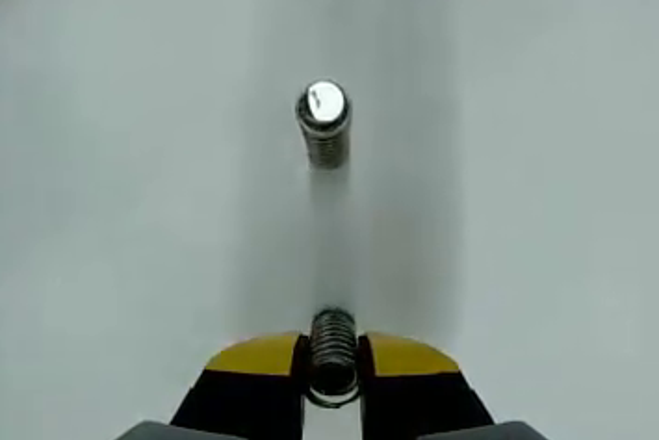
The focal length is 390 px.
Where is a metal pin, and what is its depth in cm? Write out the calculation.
Position in the image: (323, 110)
Opposite edges: (299, 124), (348, 124)
Apparent size = 348 - 299 = 49 px
Actual size ≈ 1.3 cm
Depth = focal length × actual size / apparent size = 390 × 1.3 / 49 = 10.3 cm
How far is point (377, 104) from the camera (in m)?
0.163
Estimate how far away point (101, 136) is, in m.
0.164
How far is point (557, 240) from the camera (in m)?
0.151
